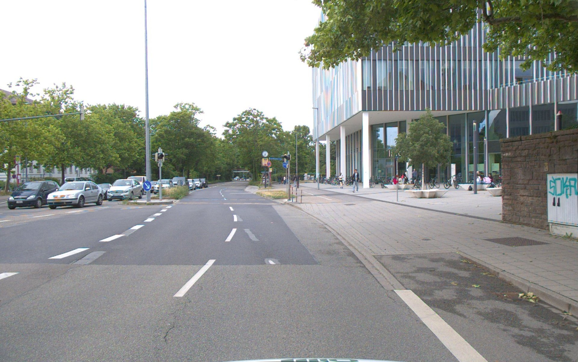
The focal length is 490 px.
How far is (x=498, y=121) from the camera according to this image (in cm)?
5348

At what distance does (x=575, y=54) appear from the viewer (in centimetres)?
1641

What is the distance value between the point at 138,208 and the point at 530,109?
42578mm

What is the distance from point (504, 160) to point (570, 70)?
5375 mm

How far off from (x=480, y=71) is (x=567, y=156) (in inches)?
1846

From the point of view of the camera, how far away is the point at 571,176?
10.7 m

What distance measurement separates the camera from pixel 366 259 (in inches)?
366

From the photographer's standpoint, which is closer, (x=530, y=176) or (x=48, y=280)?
(x=48, y=280)

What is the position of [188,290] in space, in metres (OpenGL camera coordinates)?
(-1.41, -1.43, -6.53)

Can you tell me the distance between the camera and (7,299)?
6075mm

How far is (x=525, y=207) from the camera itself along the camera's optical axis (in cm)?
1320

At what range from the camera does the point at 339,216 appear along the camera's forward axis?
1921 cm

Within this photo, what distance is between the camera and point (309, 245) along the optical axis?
37.3 ft

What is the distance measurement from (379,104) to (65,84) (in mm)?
38378

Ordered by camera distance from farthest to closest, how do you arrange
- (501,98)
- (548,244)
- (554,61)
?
(501,98)
(554,61)
(548,244)

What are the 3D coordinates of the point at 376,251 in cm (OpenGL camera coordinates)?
(170, -143, -995)

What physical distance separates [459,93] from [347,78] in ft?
44.5

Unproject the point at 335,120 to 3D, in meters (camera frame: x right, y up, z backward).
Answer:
(5.91, 7.83, -69.40)

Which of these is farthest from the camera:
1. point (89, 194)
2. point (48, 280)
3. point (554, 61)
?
point (89, 194)

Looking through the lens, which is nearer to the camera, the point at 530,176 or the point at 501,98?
the point at 530,176

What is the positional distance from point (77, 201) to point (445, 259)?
2289 cm

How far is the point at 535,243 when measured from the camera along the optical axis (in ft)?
32.5

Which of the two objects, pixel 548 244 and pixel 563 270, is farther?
pixel 548 244
